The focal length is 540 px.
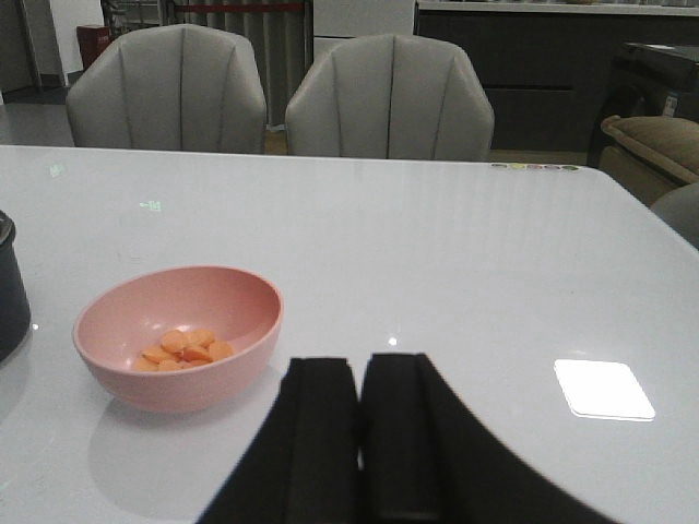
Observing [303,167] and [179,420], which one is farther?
[303,167]

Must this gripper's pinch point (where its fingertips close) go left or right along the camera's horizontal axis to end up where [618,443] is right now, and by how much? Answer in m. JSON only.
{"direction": "right", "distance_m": 0.170}

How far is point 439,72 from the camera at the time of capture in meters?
1.26

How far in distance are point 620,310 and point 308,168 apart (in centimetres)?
51.3

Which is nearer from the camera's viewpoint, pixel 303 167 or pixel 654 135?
pixel 303 167

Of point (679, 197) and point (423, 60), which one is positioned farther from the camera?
point (423, 60)

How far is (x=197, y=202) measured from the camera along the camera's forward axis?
71.1cm

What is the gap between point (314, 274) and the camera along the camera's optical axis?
536 millimetres

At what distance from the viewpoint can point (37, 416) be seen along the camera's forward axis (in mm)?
353

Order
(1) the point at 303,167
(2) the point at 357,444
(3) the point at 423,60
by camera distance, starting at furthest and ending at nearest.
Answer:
(3) the point at 423,60 → (1) the point at 303,167 → (2) the point at 357,444

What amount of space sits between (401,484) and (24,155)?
0.98m

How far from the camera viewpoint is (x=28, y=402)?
365 millimetres

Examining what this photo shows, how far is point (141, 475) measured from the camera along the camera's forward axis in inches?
12.31

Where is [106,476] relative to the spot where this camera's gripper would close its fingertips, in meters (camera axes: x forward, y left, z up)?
(0.195, 0.141, -0.098)

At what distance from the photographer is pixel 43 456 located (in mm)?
323

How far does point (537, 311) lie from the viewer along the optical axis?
1.589 ft

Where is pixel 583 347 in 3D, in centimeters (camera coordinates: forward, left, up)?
(43.6, -19.1, -7.9)

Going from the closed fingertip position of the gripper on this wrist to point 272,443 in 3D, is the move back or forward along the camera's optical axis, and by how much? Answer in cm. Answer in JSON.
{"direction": "back", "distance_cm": 3.4}

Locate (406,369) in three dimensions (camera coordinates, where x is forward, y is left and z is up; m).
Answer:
(0.104, -0.012, -0.023)

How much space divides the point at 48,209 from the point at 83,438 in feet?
1.43

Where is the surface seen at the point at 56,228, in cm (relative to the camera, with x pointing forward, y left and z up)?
(62.4, 33.4, 2.4)

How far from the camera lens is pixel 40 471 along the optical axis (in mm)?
313

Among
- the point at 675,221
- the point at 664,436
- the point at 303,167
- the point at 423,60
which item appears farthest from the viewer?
the point at 423,60

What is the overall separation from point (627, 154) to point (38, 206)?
55.52 inches

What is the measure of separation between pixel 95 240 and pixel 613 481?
1.752 ft

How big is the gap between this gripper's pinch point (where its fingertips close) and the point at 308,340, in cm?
32.4

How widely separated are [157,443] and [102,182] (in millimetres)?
542
